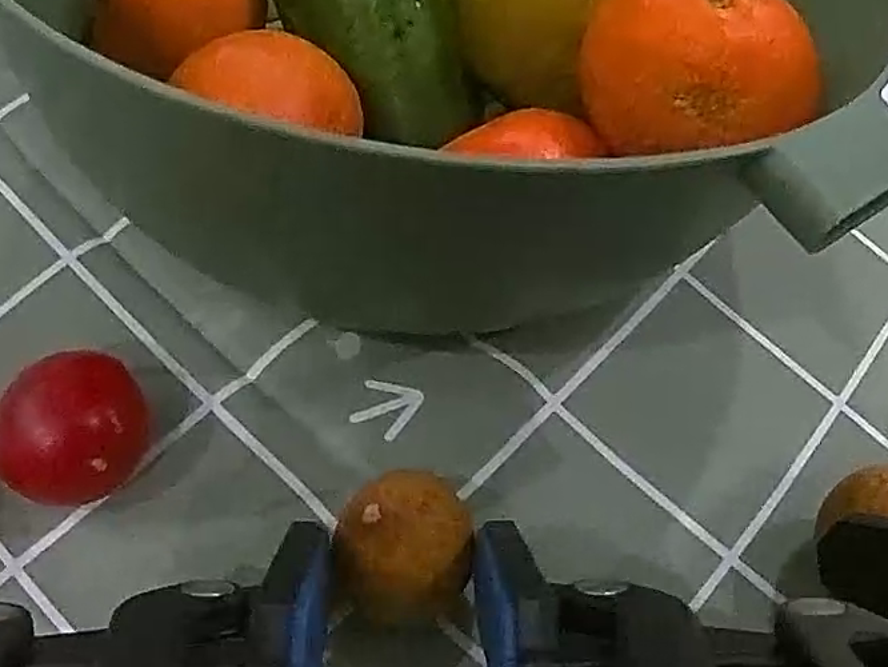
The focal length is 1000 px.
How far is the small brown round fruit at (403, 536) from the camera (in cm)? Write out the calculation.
Actual size ≈ 2.5 cm
Opposite edges: (403, 471), (403, 623)
Size in pixels = 623 - 471 = 152 px
Depth = focal length · actual size / size in pixels = 1000 · 2.5 / 152 = 16.4 cm
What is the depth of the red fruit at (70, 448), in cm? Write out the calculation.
Actual size ≈ 2.7 cm
Opposite edges: (70, 351), (70, 504)
Size in pixels = 504 - 351 = 153 px
Depth = focal length · actual size / size in pixels = 1000 · 2.7 / 153 = 17.6 cm
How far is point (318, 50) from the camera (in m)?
0.191
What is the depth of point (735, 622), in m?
0.176
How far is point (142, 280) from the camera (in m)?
0.203
